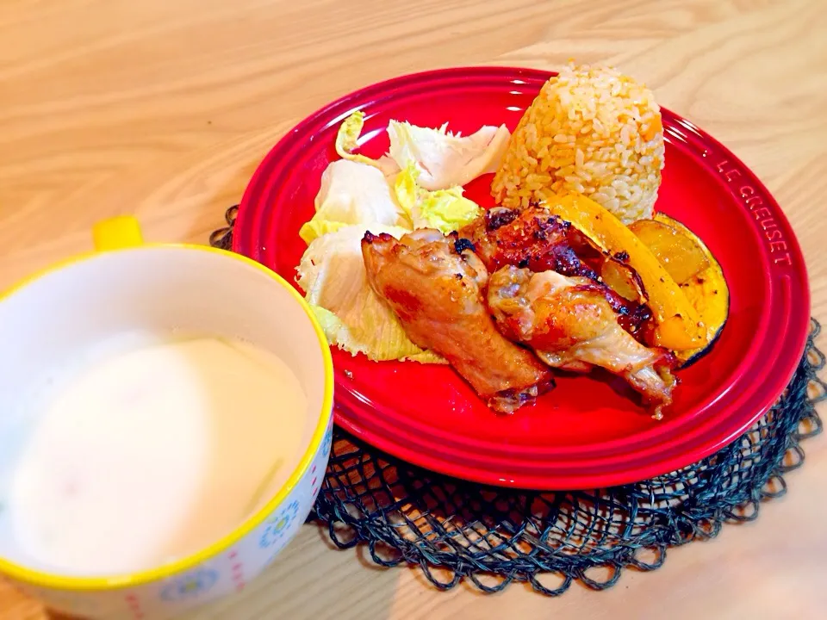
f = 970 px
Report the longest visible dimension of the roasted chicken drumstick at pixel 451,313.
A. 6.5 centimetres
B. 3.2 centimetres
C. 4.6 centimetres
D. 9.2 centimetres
D. 9.2 centimetres
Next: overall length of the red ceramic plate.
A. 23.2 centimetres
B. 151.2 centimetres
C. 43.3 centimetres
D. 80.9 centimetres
A. 23.2 centimetres
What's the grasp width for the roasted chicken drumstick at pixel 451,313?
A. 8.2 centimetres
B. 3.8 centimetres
B. 3.8 centimetres
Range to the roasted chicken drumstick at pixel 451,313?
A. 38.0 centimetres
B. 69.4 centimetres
A. 38.0 centimetres
